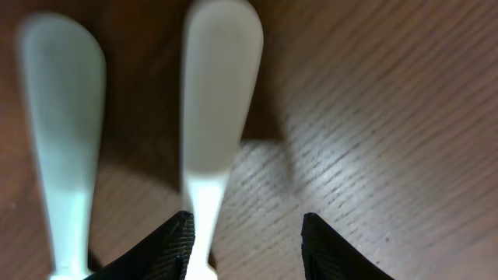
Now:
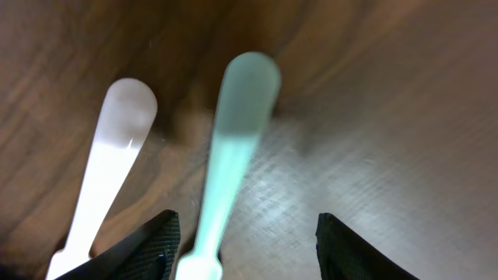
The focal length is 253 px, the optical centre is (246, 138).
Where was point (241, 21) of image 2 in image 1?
out of view
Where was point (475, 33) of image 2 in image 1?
out of view
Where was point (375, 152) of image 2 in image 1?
[256, 145]
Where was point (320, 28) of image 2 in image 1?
out of view
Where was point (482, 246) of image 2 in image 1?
[393, 240]
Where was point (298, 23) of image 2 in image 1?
out of view
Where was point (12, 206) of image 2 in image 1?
out of view
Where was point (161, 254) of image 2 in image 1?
on the gripper
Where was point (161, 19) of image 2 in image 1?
out of view
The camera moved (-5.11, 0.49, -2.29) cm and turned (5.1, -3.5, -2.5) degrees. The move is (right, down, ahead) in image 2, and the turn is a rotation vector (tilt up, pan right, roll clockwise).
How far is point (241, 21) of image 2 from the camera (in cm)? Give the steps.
Match in image 1: out of view, so can't triangulate
Depth: about 10.0 cm
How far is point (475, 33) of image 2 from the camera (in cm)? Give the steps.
Match in image 1: out of view, so can't triangulate
Depth: about 9.9 cm
